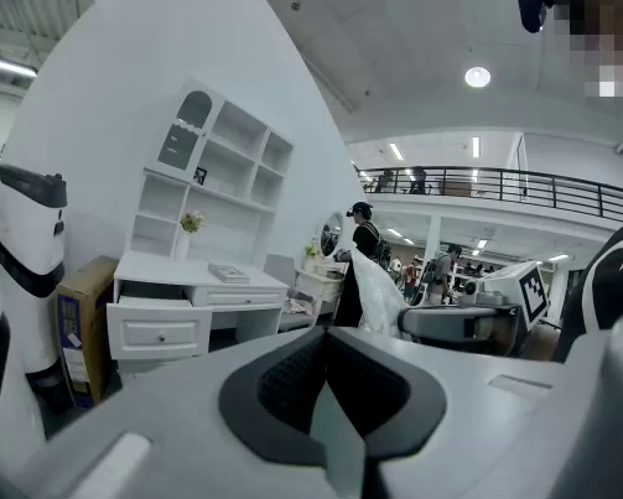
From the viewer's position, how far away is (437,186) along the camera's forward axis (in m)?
4.110

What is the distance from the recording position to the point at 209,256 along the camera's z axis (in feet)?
4.851

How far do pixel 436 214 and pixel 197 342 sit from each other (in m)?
5.010

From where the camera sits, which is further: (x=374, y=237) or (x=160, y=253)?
(x=374, y=237)

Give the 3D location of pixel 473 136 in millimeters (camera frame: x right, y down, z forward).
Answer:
(4488, -3121, 3575)

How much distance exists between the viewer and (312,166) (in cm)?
209.6

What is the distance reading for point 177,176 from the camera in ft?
3.223

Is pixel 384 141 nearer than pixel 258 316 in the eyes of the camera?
No

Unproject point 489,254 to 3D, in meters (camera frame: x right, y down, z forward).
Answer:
(5.437, 0.232, 4.312)

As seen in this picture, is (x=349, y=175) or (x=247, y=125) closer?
(x=247, y=125)

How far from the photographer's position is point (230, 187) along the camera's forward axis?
1.480m

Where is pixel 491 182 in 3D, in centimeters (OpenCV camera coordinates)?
(449.9, -164.3, 332.6)

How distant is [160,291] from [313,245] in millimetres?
1539

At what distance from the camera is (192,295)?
929mm

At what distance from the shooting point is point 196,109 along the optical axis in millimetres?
934

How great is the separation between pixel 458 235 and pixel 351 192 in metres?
4.173

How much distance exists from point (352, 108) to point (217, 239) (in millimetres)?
5731

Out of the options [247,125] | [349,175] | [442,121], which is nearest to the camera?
[247,125]

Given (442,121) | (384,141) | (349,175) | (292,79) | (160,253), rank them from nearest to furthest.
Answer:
1. (160,253)
2. (292,79)
3. (349,175)
4. (442,121)
5. (384,141)

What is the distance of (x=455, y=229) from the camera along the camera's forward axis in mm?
4325

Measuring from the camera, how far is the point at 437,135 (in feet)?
13.236

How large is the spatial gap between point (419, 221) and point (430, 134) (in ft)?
8.338

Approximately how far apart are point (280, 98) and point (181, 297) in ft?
6.507
